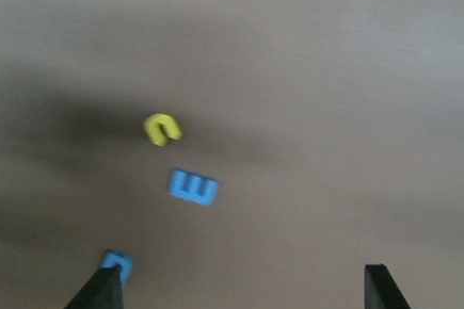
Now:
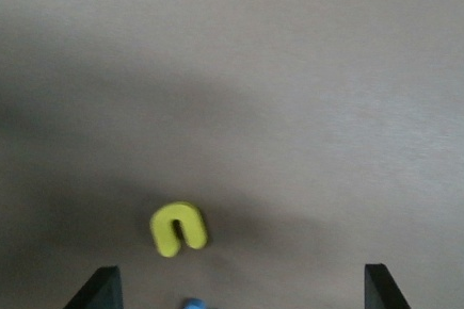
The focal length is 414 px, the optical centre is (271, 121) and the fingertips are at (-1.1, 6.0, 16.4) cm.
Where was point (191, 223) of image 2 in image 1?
[171, 125]
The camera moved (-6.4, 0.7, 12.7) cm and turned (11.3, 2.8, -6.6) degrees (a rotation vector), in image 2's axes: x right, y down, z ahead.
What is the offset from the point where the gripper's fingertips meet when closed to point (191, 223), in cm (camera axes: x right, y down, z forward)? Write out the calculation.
In image 1: (171, 125)
Lens distortion: small
Corrected for the turn = (171, 125) rotated by (-11.3, -2.8, 6.6) degrees = (143, 195)
Disparity in x = 143 - 191 = -48 px
Pixels from centre = 143 - 271 = -128 px
Depth = (focal length * move right - pixels from centre * move ahead) / disparity = (414 * (-6.4) - (-128) * 12.7) / (-48) = (-2649.6 - (-1625.6)) / (-48) = -1024 / (-48) = 21.3 cm
Right of the camera = (x - centre x) * depth / focal length = (191 - 271) * 21.3 / 414 = -4.1 cm
Down from the camera = (y - centre y) * depth / focal length = (223 - 121) * 21.3 / 414 = 5.2 cm
From the fingertips = (right, down, depth) - fingertips = (-4.1, 5.2, 21.3) - (-1.1, 6.0, 16.4) = (-3.0, -0.8, 4.9) cm
Between the fingers? no
